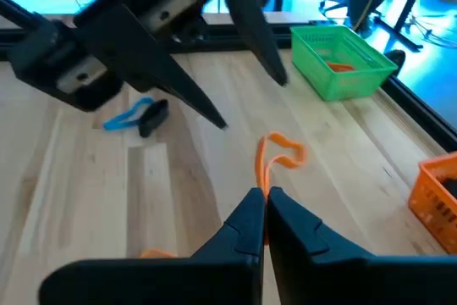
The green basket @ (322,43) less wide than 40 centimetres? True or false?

True

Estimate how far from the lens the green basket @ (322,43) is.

Relative to the camera, the green basket @ (322,43) sits at a depth of 49.8 centimetres.

